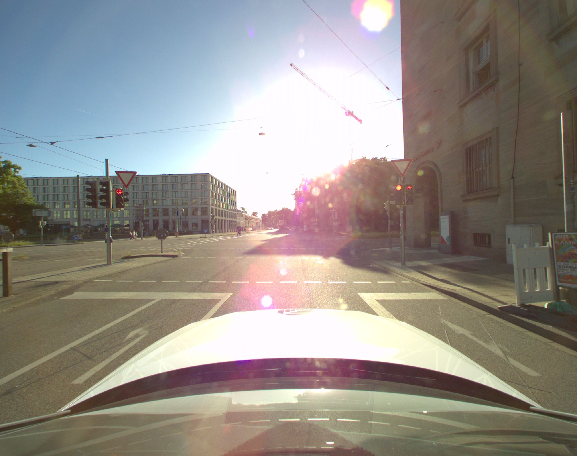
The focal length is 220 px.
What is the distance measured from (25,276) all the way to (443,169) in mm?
17535

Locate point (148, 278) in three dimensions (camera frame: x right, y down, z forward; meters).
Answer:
(-4.56, 1.62, 6.86)

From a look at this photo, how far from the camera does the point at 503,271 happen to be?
20.7 ft

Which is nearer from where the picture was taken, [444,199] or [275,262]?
[275,262]

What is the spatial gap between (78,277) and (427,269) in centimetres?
1151

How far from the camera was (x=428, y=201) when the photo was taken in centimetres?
1372

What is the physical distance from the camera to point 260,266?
8.84 metres

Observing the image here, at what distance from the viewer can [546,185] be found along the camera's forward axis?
6.33m

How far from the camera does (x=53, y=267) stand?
9262 mm

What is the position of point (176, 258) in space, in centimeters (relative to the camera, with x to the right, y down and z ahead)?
(-603, 161, 1118)

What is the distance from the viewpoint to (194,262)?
9.93 m

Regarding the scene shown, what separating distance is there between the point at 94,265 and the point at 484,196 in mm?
16130

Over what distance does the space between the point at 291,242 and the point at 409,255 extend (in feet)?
42.4

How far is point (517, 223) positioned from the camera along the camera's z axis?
23.8ft

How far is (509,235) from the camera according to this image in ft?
23.5

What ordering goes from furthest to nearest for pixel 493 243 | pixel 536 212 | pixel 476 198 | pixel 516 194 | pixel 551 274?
pixel 476 198
pixel 493 243
pixel 516 194
pixel 536 212
pixel 551 274

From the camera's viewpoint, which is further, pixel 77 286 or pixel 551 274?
pixel 77 286

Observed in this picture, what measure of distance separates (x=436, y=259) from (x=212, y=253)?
11.6 m

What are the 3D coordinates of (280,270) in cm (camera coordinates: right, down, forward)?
(-44, 161, 800)

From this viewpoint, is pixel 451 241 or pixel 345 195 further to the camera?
pixel 345 195

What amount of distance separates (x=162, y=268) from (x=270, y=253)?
6165 mm

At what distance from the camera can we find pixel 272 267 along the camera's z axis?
8.57 meters

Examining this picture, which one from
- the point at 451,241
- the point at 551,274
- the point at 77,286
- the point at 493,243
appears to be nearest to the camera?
the point at 551,274
